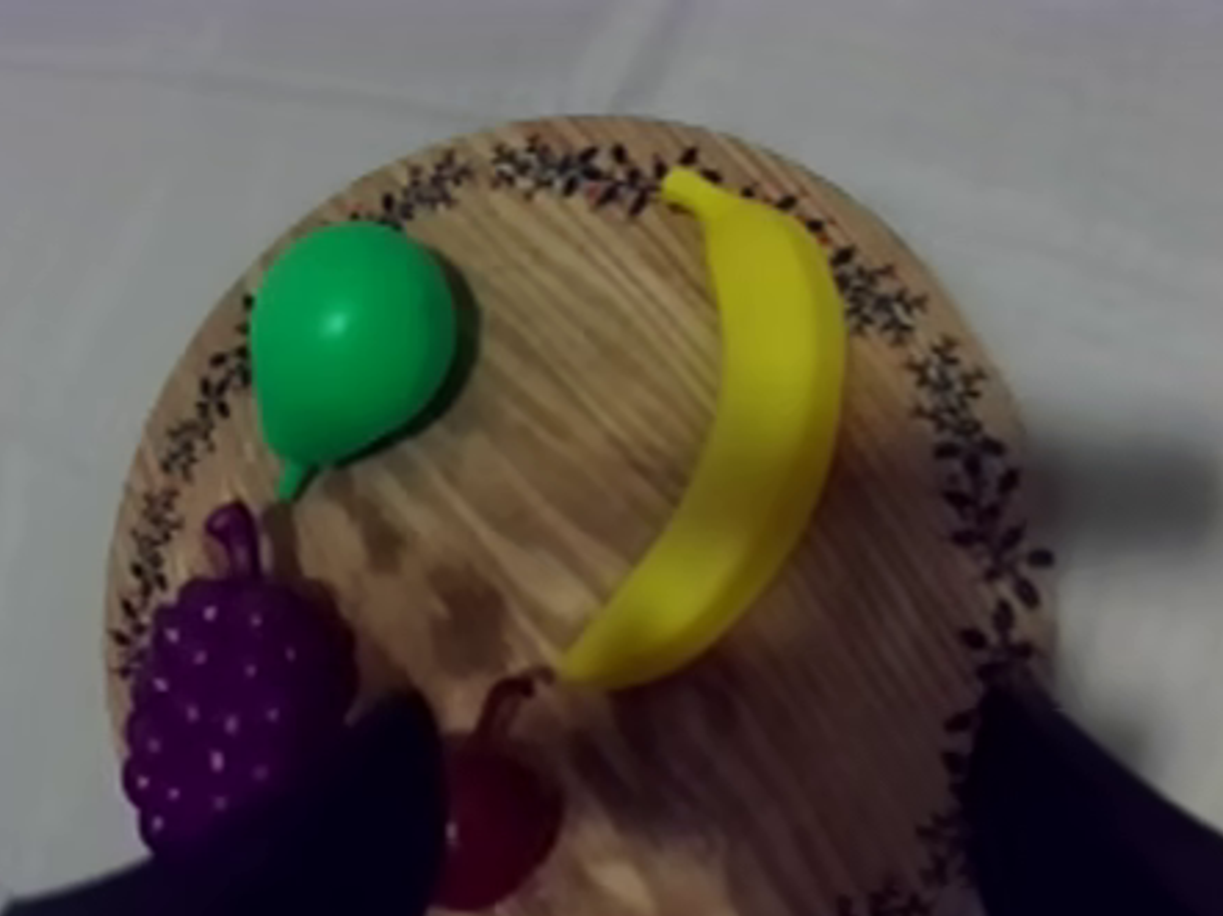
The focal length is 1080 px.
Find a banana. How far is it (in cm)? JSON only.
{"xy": [706, 568], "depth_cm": 26.6}
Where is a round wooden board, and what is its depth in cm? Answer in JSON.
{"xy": [759, 859], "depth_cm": 28.1}
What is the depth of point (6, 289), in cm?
37.7
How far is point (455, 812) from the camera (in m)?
0.260
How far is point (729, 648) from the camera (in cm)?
29.5
